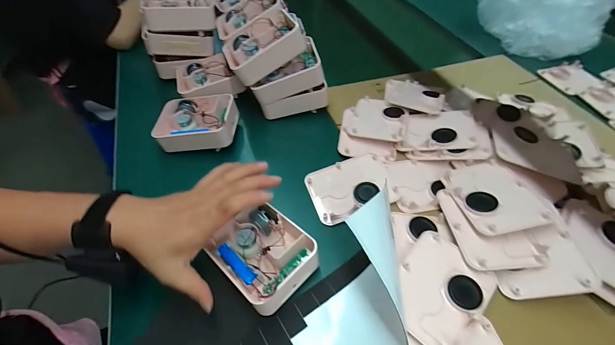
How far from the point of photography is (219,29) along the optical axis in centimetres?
56.2

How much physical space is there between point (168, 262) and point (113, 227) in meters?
0.065

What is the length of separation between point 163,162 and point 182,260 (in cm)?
30.1

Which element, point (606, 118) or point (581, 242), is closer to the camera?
point (581, 242)

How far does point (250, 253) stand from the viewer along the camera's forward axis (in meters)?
0.367

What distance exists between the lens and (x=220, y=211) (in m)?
0.299

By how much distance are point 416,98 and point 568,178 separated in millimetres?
265

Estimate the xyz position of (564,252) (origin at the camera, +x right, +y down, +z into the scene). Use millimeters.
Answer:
(305, 96, 349)

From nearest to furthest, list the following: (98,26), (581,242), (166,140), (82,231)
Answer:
(82,231)
(581,242)
(166,140)
(98,26)

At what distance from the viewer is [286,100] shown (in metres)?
0.523

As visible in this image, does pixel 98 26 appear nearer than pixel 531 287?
No

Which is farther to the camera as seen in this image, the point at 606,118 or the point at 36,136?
the point at 36,136

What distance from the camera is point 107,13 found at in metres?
0.675

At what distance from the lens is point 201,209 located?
308 millimetres

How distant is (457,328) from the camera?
32.1 cm

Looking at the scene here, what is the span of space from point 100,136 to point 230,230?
0.902 metres

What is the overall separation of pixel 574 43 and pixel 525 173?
52.9cm

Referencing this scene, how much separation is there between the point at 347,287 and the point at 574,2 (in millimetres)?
801

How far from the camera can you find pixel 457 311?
0.331 meters

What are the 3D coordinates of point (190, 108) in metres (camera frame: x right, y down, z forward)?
(-0.208, -0.114, 0.520)

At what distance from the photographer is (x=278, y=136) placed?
574 mm

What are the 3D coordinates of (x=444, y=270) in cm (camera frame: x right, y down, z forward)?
(16.7, 12.0, 35.8)

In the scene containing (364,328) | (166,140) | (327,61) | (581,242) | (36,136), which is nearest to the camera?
(364,328)
